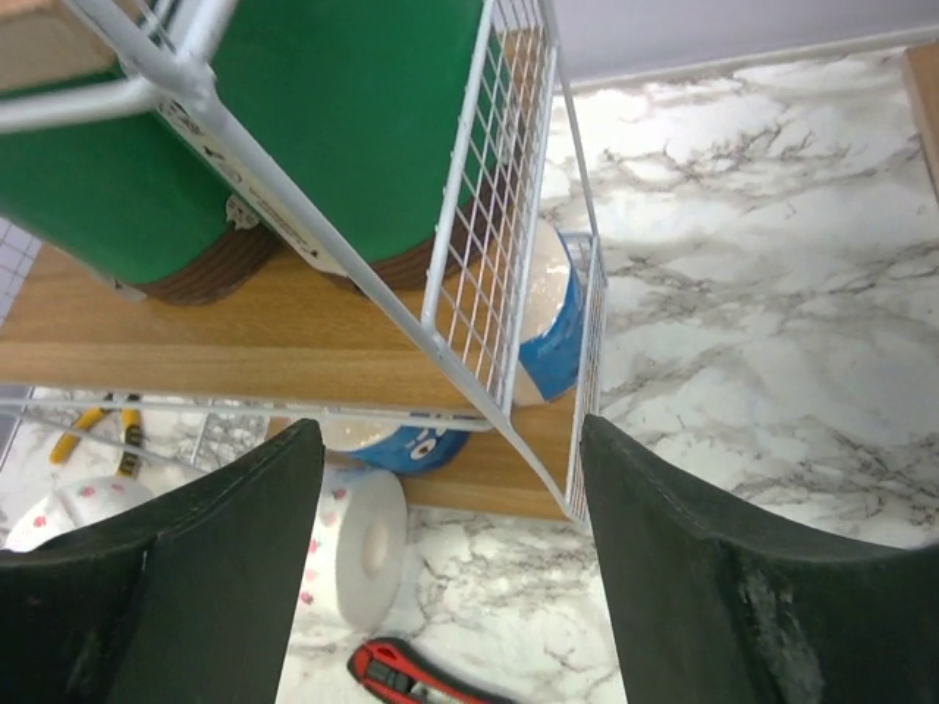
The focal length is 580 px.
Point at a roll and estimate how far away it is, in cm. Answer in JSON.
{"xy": [360, 528], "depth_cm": 39.1}
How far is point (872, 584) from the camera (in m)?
0.04
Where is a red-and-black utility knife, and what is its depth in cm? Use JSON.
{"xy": [386, 666], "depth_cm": 40.8}
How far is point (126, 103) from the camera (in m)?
0.07
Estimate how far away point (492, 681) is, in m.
0.40
